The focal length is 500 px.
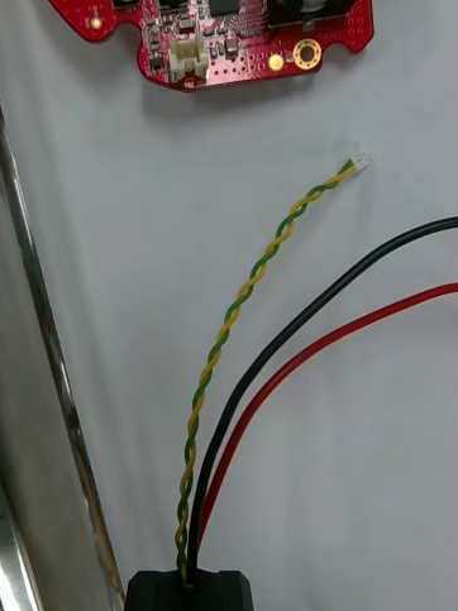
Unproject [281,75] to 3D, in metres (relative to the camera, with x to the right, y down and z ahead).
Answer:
(0.011, -0.050, 0.114)

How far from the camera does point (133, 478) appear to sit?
13.8cm

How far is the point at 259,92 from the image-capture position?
0.12 m

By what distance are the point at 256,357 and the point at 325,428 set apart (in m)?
0.03

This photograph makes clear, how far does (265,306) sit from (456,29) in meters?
0.07

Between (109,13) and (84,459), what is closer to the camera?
(109,13)

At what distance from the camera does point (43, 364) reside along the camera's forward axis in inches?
4.88

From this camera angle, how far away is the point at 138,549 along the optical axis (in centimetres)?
14.2

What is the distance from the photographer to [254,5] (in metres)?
0.11

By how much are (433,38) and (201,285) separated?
7.5 centimetres

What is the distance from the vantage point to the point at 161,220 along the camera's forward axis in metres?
0.13

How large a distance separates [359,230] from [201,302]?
0.04m

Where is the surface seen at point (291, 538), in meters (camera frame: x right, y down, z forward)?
(0.018, 0.066, 0.138)

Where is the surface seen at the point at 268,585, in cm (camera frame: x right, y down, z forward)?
(1.2, 8.2, 14.1)

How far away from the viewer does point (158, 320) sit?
13.1cm

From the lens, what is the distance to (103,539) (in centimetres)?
13.8

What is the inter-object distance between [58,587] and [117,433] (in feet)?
0.14

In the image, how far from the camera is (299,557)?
0.456 ft

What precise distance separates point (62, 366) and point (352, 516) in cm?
9.0
